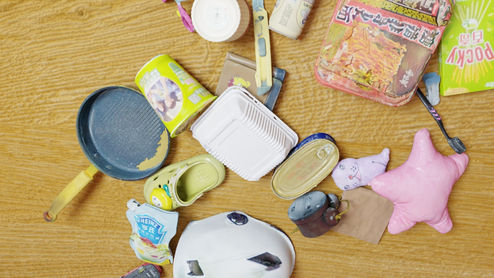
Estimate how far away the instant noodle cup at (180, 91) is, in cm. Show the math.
Edge pixels: (143, 66), (196, 117)
True size ≈ 13.5 cm
Size in the image = √((196 - 143)² + (117 - 66)²) = 74 px
Focal length ≈ 350 px
Distance from the camera = focal length · true size / size in the image = 350 · 13.5 / 74 = 63.9 cm
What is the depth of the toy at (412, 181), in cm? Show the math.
Edge pixels: (425, 128), (425, 222)
True size ≈ 16.7 cm
Size in the image = 222 - 128 = 94 px
Distance from the camera = focal length · true size / size in the image = 350 · 16.7 / 94 = 62.2 cm
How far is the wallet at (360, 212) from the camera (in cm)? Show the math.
Edge pixels: (339, 206), (388, 222)
True size ≈ 10.2 cm
Size in the image = √((388 - 339)² + (222 - 206)²) = 52 px
Distance from the camera = focal length · true size / size in the image = 350 · 10.2 / 52 = 68.7 cm
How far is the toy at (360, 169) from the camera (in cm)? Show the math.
Edge pixels: (331, 175), (388, 161)
True size ≈ 11.1 cm
Size in the image = √((388 - 331)² + (175 - 161)²) = 59 px
Distance from the camera = focal length · true size / size in the image = 350 · 11.1 / 59 = 65.8 cm
